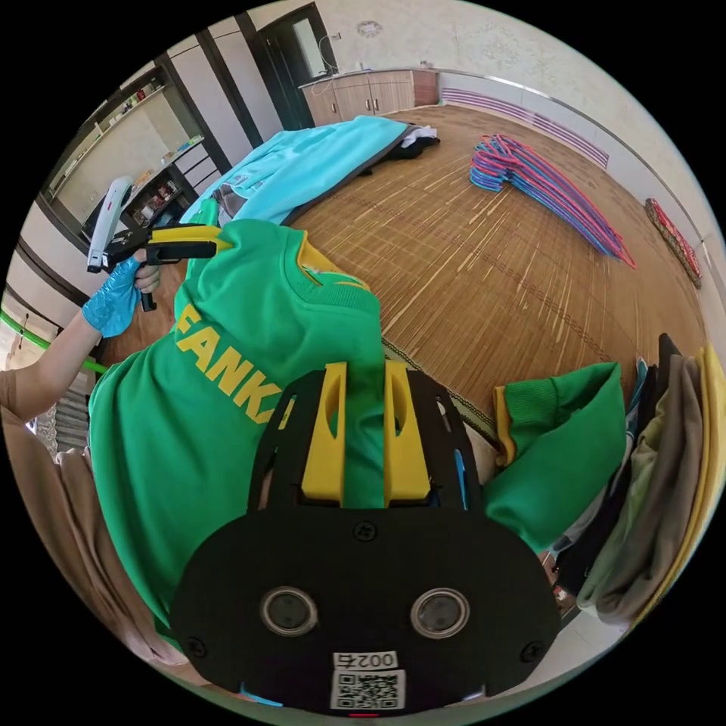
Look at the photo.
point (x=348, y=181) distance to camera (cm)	38
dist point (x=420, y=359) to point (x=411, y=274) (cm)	13
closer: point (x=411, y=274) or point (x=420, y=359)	point (x=420, y=359)
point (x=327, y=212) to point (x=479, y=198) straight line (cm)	33
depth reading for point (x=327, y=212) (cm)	36
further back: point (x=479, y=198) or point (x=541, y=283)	point (x=479, y=198)
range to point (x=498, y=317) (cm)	24
